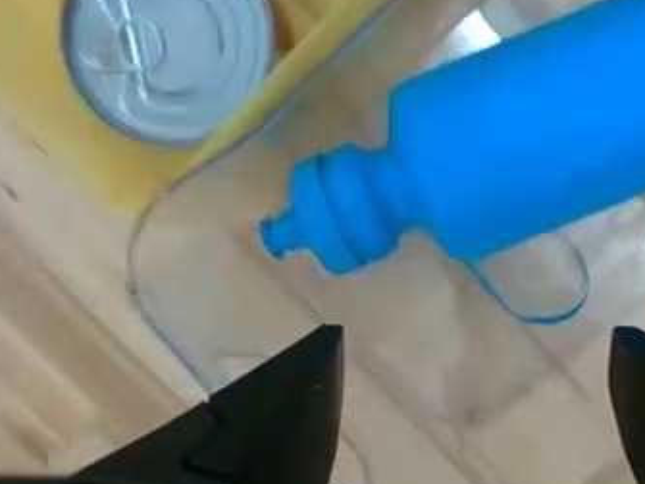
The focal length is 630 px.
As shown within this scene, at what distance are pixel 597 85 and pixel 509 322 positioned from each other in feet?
0.41

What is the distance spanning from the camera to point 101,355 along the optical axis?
12.87 inches

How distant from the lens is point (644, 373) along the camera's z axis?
3.30 inches

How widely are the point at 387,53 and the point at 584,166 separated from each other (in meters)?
0.11

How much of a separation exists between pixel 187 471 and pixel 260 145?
0.24m

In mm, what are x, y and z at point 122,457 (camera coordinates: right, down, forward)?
(-20, 22, 66)

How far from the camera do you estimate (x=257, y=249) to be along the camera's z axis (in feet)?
0.99

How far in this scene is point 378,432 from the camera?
30.6 centimetres

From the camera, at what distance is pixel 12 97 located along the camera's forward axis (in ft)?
1.03

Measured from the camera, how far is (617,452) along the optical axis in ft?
0.93

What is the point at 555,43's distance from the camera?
20.8cm

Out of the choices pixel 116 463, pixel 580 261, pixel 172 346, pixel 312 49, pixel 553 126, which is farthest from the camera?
pixel 172 346

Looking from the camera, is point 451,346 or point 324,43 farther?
point 451,346

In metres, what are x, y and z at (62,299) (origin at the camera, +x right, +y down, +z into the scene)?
(-0.124, 0.028, 0.326)

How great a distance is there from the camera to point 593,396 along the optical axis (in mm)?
282

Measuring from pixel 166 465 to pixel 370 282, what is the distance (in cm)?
23.5

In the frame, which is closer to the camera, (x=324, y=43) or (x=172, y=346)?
(x=324, y=43)

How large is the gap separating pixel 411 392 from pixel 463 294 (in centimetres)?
5.5

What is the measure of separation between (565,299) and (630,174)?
0.287 feet

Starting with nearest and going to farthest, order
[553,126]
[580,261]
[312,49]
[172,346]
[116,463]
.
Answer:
[116,463], [553,126], [312,49], [580,261], [172,346]

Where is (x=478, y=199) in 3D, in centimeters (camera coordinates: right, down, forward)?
(5.5, -1.5, 21.3)

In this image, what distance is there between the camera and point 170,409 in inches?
12.79

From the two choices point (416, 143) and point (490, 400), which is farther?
point (490, 400)
